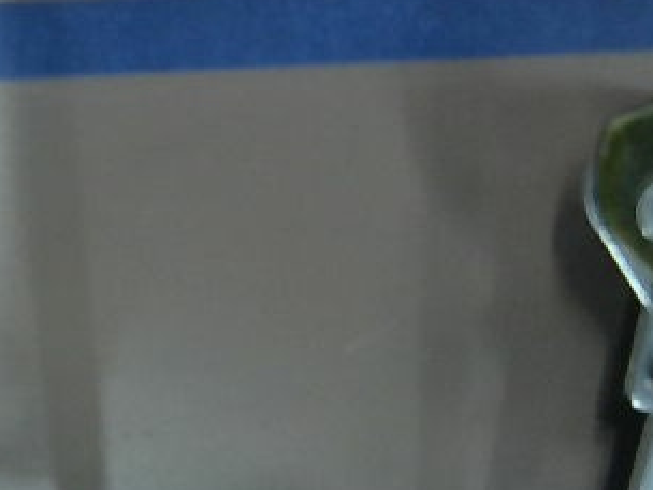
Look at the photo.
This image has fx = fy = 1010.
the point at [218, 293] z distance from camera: 155 millimetres
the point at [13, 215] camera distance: 143 millimetres
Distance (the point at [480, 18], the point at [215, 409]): 73 millimetres
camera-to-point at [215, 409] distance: 163 millimetres
